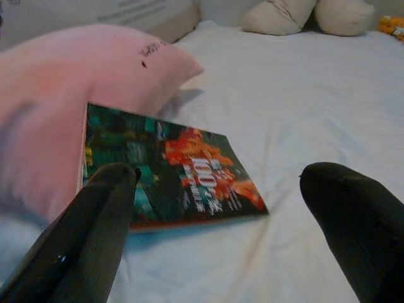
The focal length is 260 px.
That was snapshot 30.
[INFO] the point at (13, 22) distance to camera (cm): 43.7
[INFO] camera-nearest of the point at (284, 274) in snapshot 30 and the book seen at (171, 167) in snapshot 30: point at (284, 274) in snapshot 30
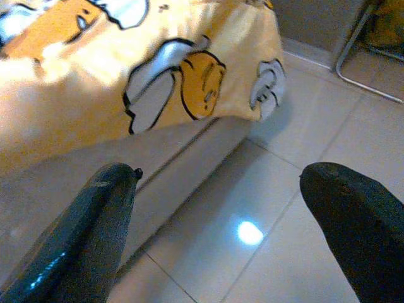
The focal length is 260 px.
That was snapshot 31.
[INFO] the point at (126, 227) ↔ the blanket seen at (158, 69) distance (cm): 29.6
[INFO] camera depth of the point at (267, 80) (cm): 68.0
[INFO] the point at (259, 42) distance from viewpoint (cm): 57.0
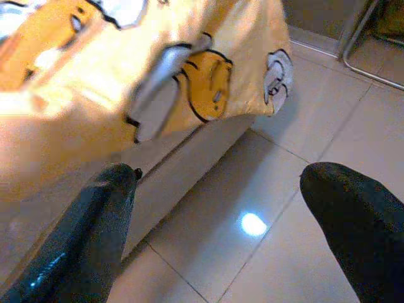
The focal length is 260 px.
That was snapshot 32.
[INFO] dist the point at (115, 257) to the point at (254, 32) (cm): 55.5
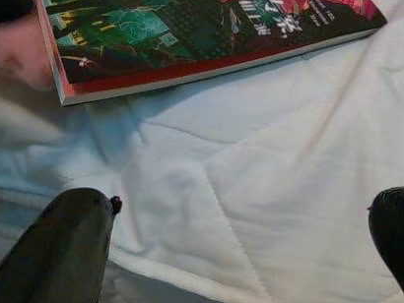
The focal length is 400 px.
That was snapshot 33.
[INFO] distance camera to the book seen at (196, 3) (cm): 22.8
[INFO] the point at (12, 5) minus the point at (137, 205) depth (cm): -4.0
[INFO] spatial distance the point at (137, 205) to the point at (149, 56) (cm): 8.4
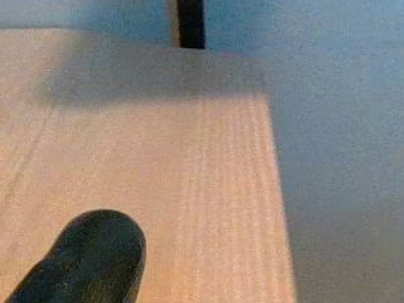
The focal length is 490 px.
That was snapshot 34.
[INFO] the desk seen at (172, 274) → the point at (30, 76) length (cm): 23.7
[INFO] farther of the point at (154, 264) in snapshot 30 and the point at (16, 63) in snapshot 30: point at (16, 63) in snapshot 30
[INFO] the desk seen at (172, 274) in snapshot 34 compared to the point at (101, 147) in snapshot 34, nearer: desk seen at (172, 274) in snapshot 34
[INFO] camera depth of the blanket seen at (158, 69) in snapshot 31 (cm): 35.1
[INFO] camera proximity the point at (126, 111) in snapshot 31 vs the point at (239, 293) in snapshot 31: point at (126, 111) in snapshot 31
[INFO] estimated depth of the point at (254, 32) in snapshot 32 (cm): 53.9
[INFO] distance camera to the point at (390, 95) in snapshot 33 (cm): 22.5
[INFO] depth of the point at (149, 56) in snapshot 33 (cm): 20.4
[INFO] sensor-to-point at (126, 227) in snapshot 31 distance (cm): 9.0
